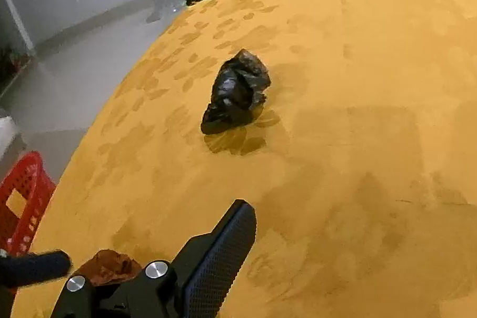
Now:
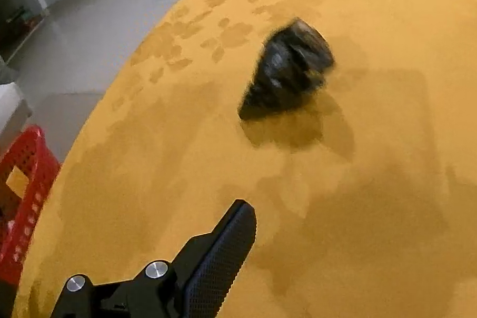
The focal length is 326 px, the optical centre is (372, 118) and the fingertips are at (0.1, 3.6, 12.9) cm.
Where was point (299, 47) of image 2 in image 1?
[244, 71]
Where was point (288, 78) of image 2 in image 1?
[237, 97]
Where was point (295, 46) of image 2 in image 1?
[242, 72]
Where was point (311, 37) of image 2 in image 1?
[253, 63]
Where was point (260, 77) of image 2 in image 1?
[216, 98]
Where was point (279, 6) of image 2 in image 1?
[241, 41]
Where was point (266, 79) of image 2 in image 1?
[221, 100]
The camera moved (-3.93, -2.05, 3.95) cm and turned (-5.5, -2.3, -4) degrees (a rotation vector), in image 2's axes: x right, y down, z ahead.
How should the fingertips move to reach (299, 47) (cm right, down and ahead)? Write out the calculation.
In image 1: (244, 71)
Lens distortion: too large to triangulate
Depth by eye ≈ 19.3 cm
Right of the camera ≈ -4.5 cm
Down from the camera ≈ -4.3 cm
From the fingertips = (right, down, depth) - fingertips = (-4.5, -4.3, 19.3) - (0.1, 3.6, 12.9) = (-4.6, -7.9, 6.4) cm
Between the fingers? no
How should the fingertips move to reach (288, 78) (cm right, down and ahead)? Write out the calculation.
In image 1: (237, 97)
Lens distortion: too large to triangulate
Depth by eye ≈ 19.6 cm
Right of the camera ≈ -5.2 cm
Down from the camera ≈ -2.5 cm
From the fingertips = (right, down, depth) - fingertips = (-5.2, -2.5, 19.6) - (0.1, 3.6, 12.9) = (-5.3, -6.1, 6.7) cm
Between the fingers? no
